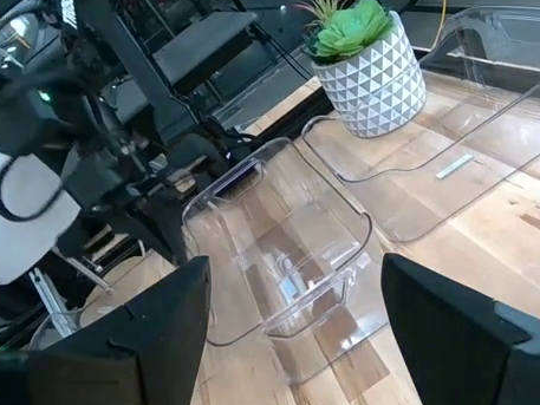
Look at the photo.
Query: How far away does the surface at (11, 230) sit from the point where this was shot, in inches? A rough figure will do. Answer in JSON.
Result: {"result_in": 18}
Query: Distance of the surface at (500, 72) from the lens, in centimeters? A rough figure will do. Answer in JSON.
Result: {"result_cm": 50}
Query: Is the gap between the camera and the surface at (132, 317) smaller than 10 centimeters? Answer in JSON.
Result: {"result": true}
